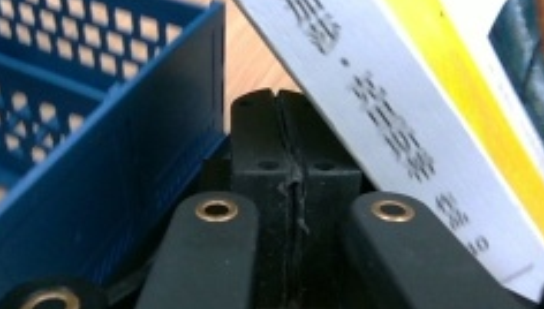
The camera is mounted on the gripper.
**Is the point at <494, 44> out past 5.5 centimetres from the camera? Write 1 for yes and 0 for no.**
1

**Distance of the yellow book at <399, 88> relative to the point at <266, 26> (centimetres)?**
I'd say 2.9 centimetres.

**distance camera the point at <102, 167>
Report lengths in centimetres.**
Close to 19.3 centimetres.

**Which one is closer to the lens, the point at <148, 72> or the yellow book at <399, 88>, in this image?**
That would be the yellow book at <399, 88>.

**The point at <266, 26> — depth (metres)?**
It's about 0.097 metres away.

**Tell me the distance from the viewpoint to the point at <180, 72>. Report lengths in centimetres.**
Maybe 22.9 centimetres.

